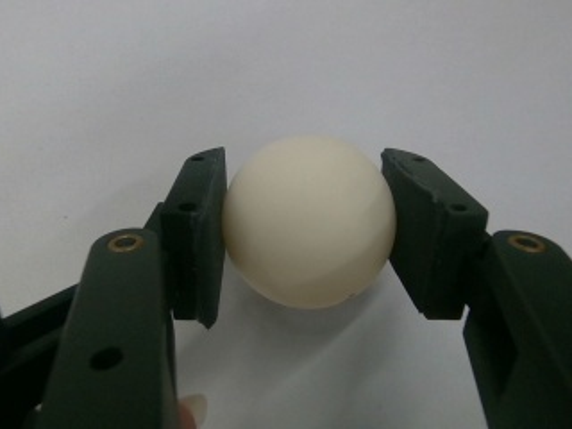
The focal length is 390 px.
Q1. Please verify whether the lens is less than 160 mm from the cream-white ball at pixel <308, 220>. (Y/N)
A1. Y

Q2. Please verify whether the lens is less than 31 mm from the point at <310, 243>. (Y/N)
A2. N

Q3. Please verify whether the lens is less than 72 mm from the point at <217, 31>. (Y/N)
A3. N

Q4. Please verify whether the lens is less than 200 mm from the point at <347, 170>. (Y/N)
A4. Y

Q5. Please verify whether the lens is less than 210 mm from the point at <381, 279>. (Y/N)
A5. Y

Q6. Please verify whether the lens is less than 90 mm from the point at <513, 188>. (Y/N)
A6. N

